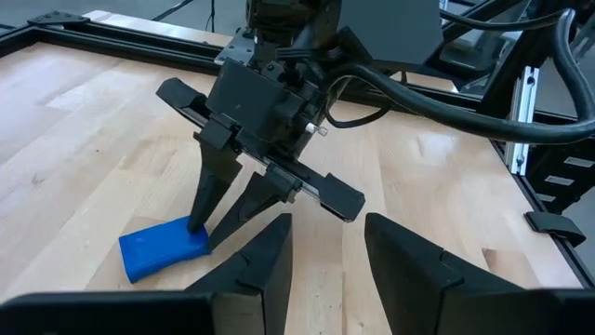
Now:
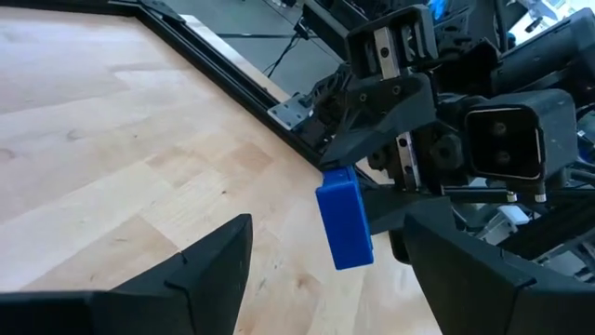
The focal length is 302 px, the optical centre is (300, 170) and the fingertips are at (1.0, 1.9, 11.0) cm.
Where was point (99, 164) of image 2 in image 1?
[76, 191]
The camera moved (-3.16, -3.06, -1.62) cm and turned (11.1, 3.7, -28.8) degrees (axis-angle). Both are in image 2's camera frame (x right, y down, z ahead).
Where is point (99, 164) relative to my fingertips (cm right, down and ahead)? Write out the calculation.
Same point in image 1: (76, 191)
Lens distortion: small
Corrected for the turn = (76, 191) rotated by (-11.1, -3.7, 28.8) degrees = (50, 129)
Shift in x = 50 - 99 = -49 px
Pixels from centre = 50 - 300 = -250 px
Depth = (focal length × move right - pixels from centre × move ahead) / shift = (302 × (-3.16) - (-250) × (-1.62)) / (-49) = (-954.32 - 405) / (-49) = -1359.32 / (-49) = 27.7 cm
Right of the camera = (x - centre x) × depth / focal length = (99 - 300) × 27.7 / 302 = -18.4 cm
Down from the camera = (y - centre y) × depth / focal length = (164 - 170) × 27.7 / 302 = -0.6 cm
From the fingertips = (right, down, depth) - fingertips = (-18.4, -0.6, 27.7) - (1.0, 1.9, 11.0) = (-19.4, -2.5, 16.7) cm
Between the fingers? no
